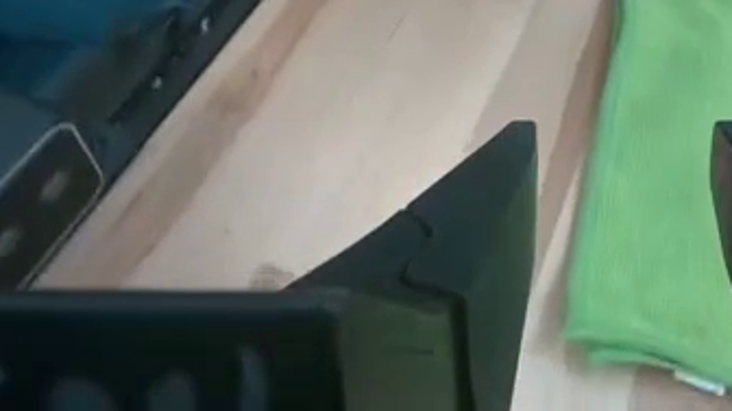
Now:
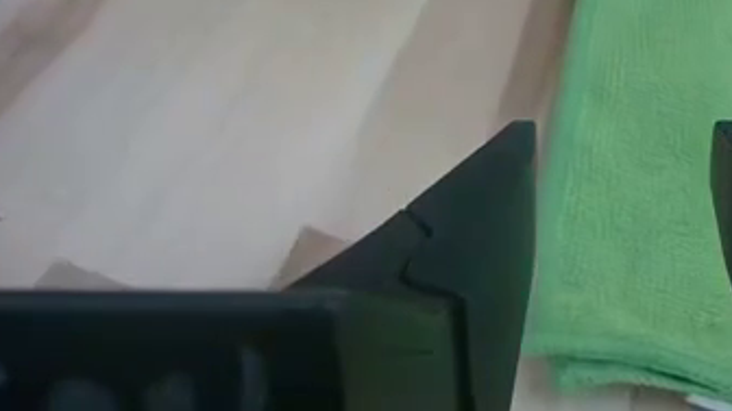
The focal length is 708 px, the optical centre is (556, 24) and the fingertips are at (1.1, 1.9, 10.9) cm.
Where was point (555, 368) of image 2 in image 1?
[587, 350]
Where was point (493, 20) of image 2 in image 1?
[543, 99]
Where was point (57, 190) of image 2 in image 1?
[260, 214]
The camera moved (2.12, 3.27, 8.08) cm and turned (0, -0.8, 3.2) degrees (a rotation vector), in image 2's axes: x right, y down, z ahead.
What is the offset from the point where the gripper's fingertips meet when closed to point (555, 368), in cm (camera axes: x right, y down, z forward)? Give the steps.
Same point in image 1: (587, 350)
Lens distortion: small
Without the rotation = (587, 350) rotated by (0, 0.8, -3.2) degrees = (615, 348)
Parallax in x = 615 - 555 = 60 px
Pixels from centre = 615 - 556 = 59 px
Depth = (focal length · move right - pixels from centre · move ahead) / parallax = (708 · 2.12 - 59 · 8.08) / 60 = (1500.96 - 476.72) / 60 = 1024.24 / 60 = 17.1 cm
Right of the camera = (x - centre x) · depth / focal length = (555 - 556) · 17.1 / 708 = 0.0 cm
Down from the camera = (y - centre y) · depth / focal length = (368 - 24) · 17.1 / 708 = 8.3 cm
From the fingertips = (right, down, depth) - fingertips = (0.0, 8.3, 17.1) - (1.1, 1.9, 10.9) = (-1.1, 6.4, 6.2) cm
Between the fingers? no
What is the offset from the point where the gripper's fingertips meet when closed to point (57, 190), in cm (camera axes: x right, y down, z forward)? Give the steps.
Same point in image 1: (260, 214)
Lens distortion: small
Without the rotation = (260, 214) rotated by (0, 0.8, -3.2) degrees = (283, 229)
Parallax in x = 283 - 57 = 226 px
Pixels from centre = 283 - 556 = -273 px
Depth = (focal length · move right - pixels from centre · move ahead) / parallax = (708 · 2.12 - (-273) · 8.08) / 226 = (1500.96 - (-2205.84)) / 226 = 3706.8 / 226 = 16.4 cm
Right of the camera ≈ -11.7 cm
Down from the camera ≈ 3.9 cm
From the fingertips = (right, down, depth) - fingertips = (-11.7, 3.9, 16.4) - (1.1, 1.9, 10.9) = (-12.8, 2.0, 5.5) cm
Between the fingers? no
